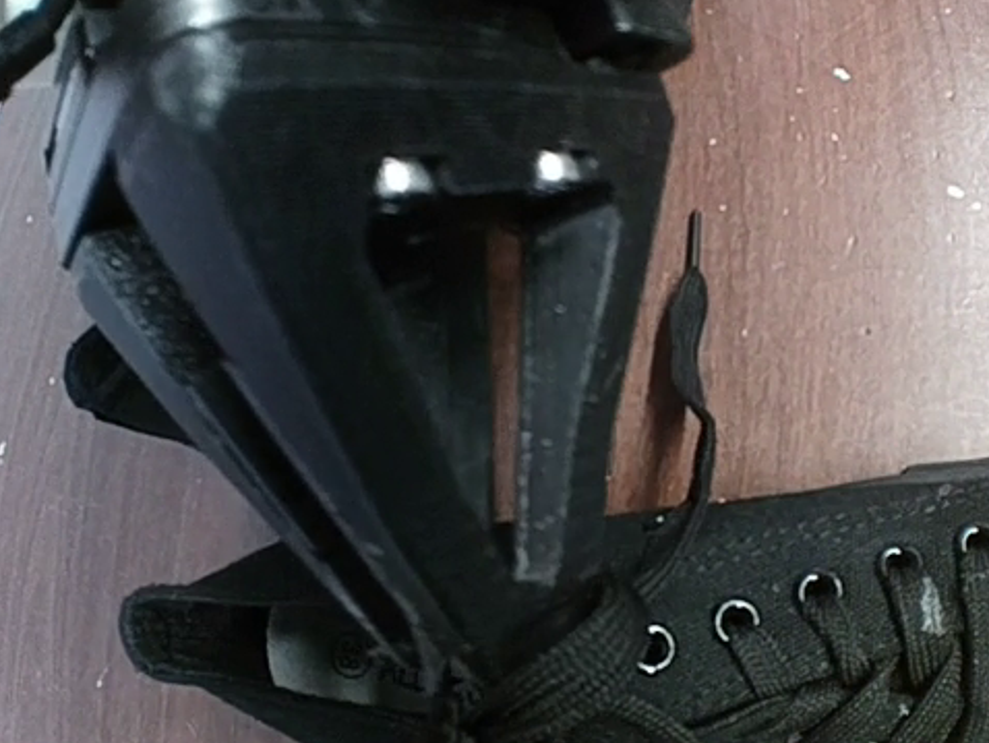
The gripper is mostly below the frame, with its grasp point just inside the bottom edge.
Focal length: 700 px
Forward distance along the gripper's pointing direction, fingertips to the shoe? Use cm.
1.0cm

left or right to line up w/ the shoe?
right

